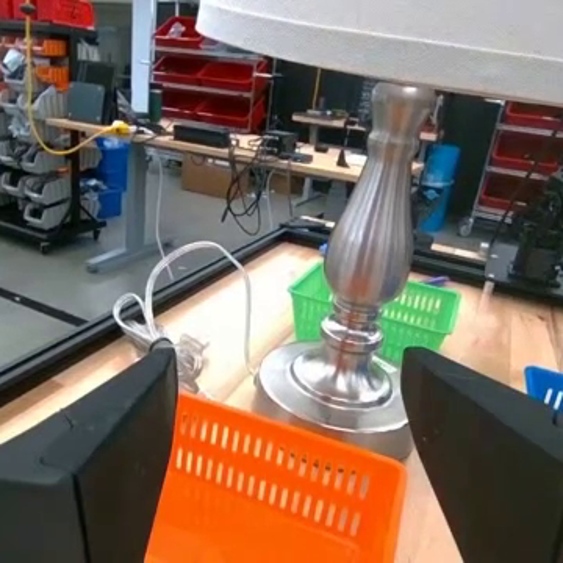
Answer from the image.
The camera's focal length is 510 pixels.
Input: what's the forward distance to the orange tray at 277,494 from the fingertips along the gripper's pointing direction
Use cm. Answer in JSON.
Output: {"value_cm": 14.1}
